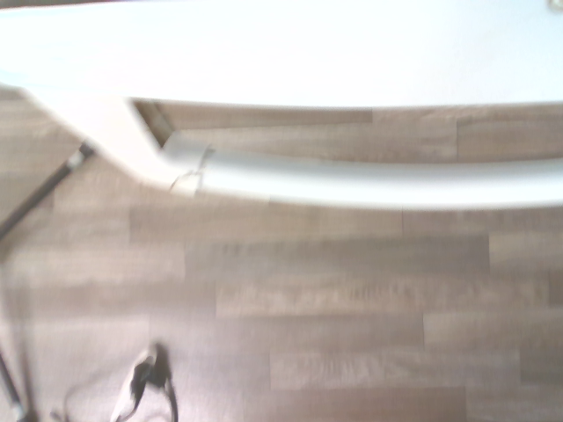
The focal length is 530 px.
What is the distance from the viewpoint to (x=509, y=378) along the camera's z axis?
35.49 inches

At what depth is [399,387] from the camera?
91.1cm

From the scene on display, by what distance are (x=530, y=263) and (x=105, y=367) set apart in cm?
74.6

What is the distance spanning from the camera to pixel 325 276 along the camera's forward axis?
3.000 feet

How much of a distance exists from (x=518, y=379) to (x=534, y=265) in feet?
0.631

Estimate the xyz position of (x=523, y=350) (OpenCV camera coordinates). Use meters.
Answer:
(0.403, 0.241, 0.899)

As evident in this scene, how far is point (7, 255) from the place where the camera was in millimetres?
943

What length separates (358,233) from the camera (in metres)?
0.910

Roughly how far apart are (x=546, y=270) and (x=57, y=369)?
0.852 m

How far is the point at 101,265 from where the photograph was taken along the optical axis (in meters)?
0.935

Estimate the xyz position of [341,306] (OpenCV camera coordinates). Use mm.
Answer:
(101, 172, 914)

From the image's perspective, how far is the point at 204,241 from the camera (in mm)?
926

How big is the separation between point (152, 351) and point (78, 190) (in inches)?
12.14

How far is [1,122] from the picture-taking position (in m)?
0.962

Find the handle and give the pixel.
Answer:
[352, 180]
